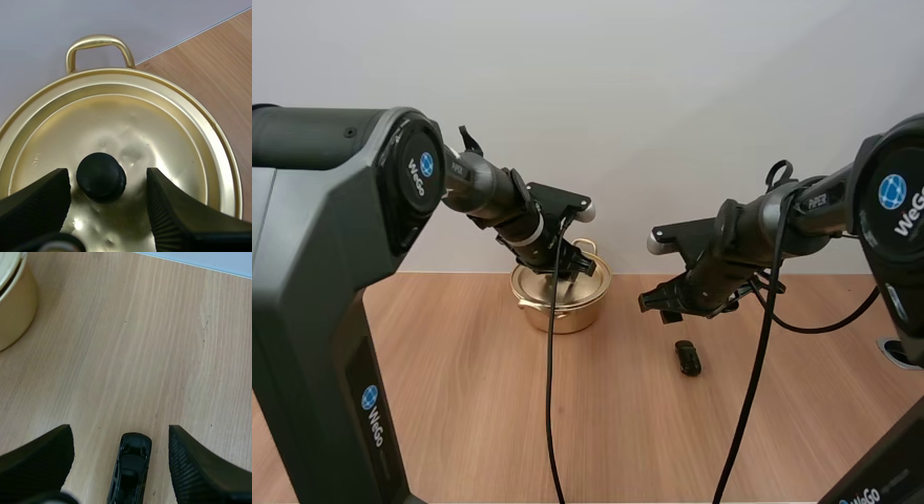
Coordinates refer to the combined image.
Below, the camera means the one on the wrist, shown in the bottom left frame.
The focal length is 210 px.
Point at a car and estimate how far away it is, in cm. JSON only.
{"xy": [129, 466], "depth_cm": 16.4}
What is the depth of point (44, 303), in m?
0.225
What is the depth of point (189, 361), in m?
0.214
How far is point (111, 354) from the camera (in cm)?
21.2
